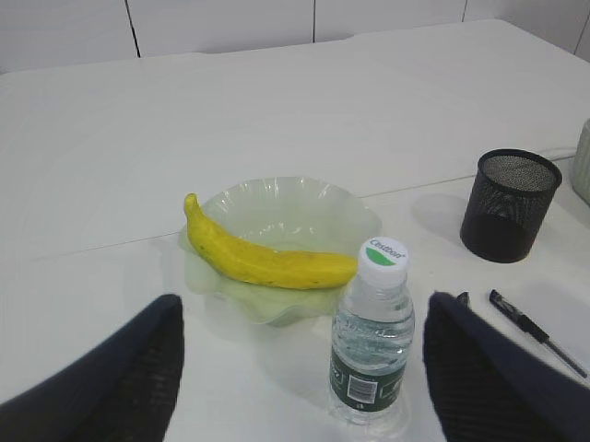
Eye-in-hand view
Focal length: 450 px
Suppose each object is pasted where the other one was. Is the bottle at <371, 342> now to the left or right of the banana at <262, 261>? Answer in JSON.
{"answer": "left"}

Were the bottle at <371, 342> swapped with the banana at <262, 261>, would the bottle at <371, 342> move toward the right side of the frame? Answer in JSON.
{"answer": "no"}

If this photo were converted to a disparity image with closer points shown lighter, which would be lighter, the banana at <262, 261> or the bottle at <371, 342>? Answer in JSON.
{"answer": "the bottle"}

